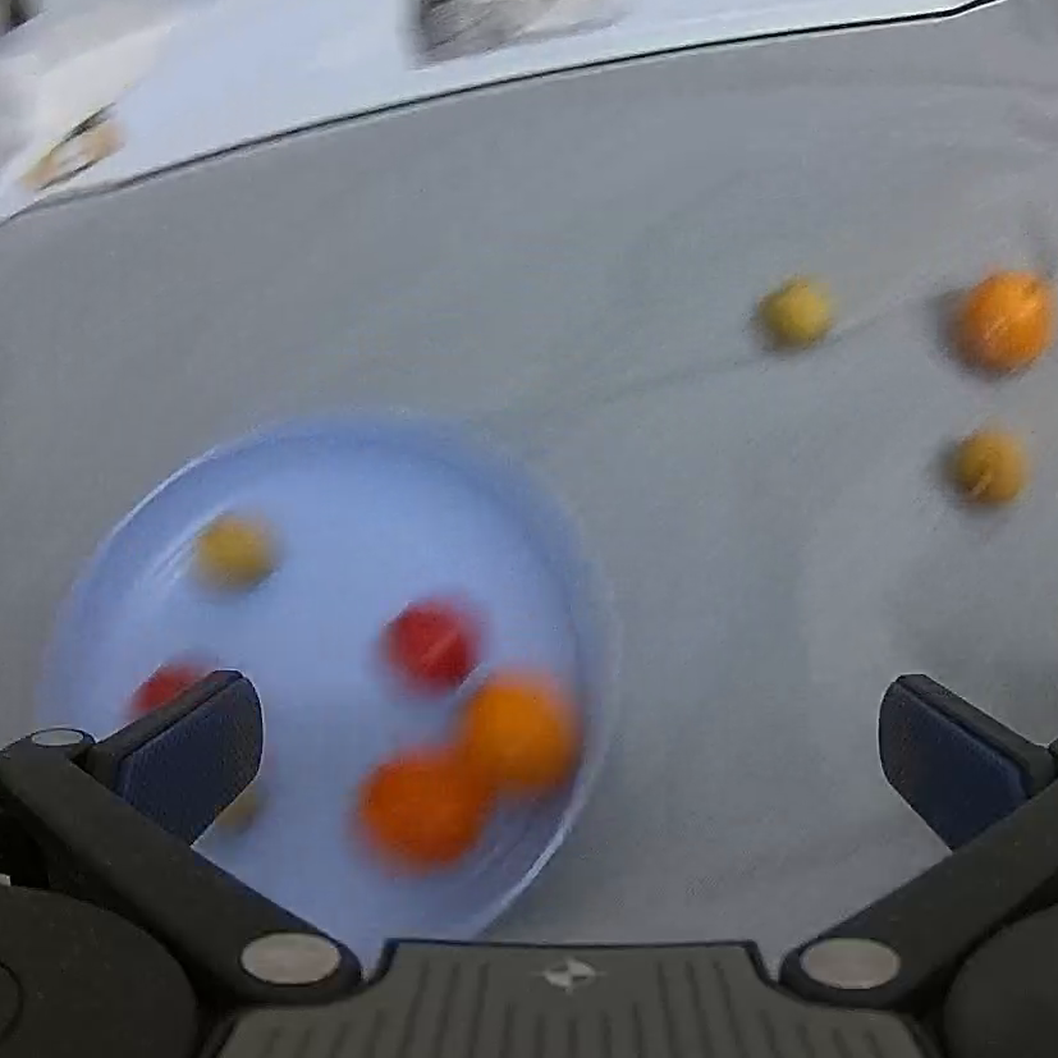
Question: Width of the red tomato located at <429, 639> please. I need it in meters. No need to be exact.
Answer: 0.03m

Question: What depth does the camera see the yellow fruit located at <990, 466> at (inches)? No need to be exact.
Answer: 12in

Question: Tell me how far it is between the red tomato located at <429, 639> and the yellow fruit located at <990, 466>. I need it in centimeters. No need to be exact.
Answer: 20cm

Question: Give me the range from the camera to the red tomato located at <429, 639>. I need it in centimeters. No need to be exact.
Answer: 29cm

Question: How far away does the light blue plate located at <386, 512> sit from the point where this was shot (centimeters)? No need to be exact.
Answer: 33cm

